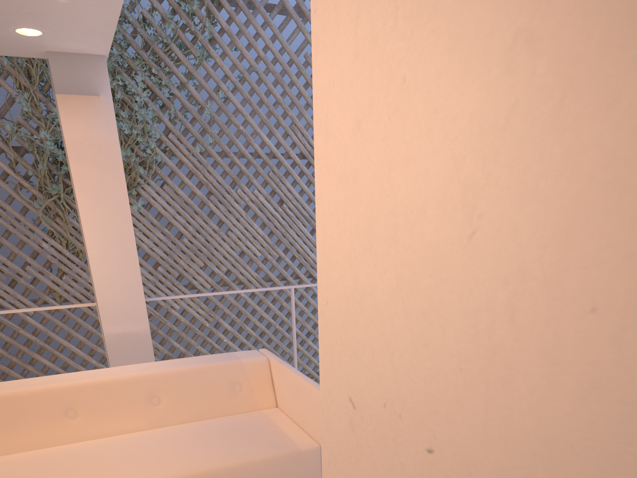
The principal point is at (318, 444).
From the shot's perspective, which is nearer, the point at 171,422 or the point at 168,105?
the point at 171,422

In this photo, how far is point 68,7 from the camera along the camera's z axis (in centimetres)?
110

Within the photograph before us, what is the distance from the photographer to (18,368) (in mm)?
4291

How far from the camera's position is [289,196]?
3.45 metres

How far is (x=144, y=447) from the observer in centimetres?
132

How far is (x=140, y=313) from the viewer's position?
1.72 m

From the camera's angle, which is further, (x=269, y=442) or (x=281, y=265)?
(x=281, y=265)

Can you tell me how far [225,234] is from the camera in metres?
3.33

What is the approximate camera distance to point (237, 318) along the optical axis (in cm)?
357

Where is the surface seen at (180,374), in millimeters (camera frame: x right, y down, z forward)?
(-401, -202, 1482)

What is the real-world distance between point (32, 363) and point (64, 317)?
337 mm

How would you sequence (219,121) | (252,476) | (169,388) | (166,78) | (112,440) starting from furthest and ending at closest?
(219,121) → (166,78) → (169,388) → (112,440) → (252,476)

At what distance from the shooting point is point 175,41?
9.42 ft

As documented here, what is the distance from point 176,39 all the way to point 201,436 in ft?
9.02

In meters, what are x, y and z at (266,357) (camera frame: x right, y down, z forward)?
(-0.16, -0.27, 1.59)

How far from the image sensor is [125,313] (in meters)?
1.71

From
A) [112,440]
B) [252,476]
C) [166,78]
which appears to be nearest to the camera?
[252,476]

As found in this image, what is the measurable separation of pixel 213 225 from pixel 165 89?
73 cm

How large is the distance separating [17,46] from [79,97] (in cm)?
17

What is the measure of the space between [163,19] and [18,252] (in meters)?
1.51

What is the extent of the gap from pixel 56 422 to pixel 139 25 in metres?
2.50

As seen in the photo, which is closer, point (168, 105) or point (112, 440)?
point (112, 440)

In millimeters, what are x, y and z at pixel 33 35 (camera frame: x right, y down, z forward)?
(-695, -998, 1250)
